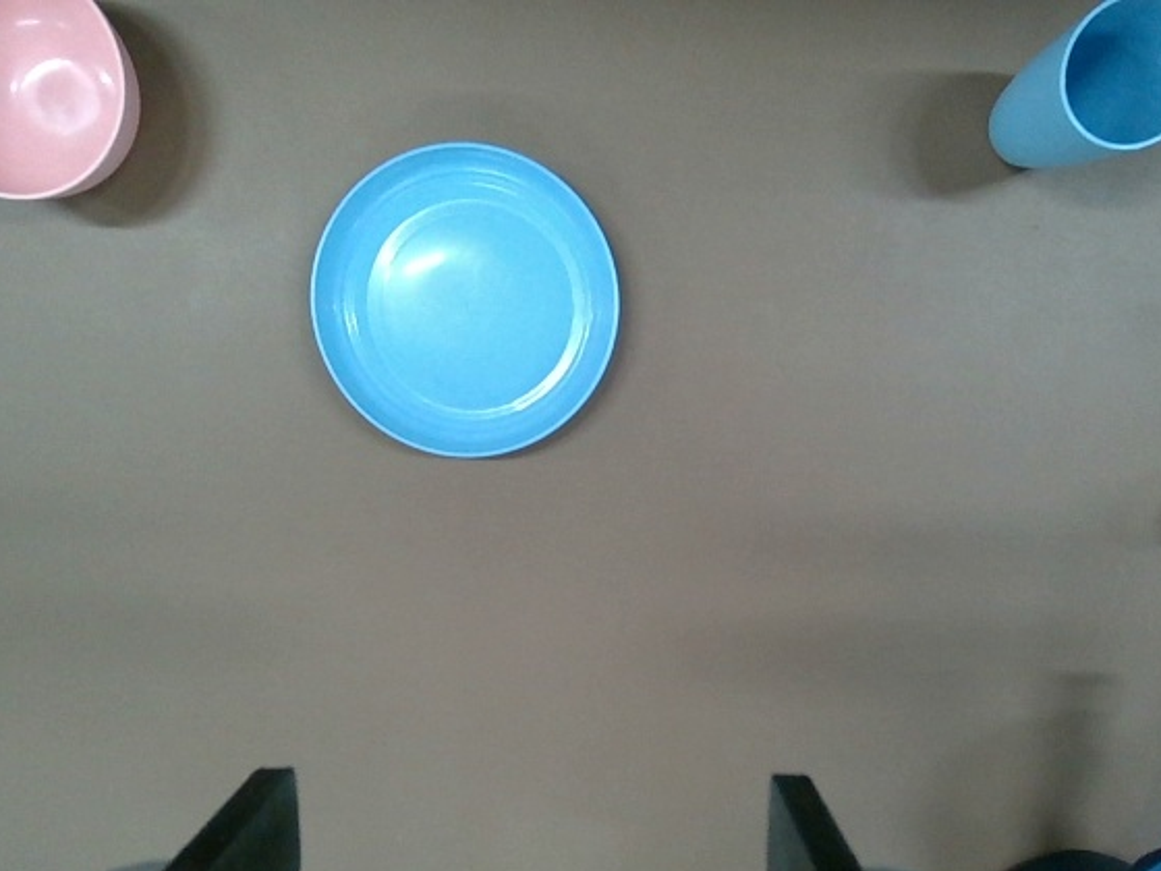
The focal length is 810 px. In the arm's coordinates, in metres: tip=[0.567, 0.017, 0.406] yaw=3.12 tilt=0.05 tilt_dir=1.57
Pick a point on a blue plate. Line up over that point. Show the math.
Blue plate: at (467, 297)
Going straight down, the gripper lands at: (572, 492)
Error right in the picture ≈ -0.068 m
Error up in the picture ≈ 0.134 m
Picture right, in the arm's axes = (cos(yaw), sin(yaw)) = (cos(3.12), sin(3.12)) = (-1.000, 0.022)
Picture up, in the arm's axes = (-sin(yaw), cos(yaw)) = (-0.022, -1.000)
Move = error right × picture right + error up × picture up = -0.068 × (-1.000, 0.022) + 0.134 × (-0.022, -1.000) = (0.065, -0.135) m
Goal = tip + move = (0.567, 0.017) + (0.065, -0.135) = (0.632, -0.118) m
Length of the move = √(0.065² + (-0.135)²) = 0.150 m
Lined up already (within 0.02 m)? 0.150 ≥ 0.02, so no
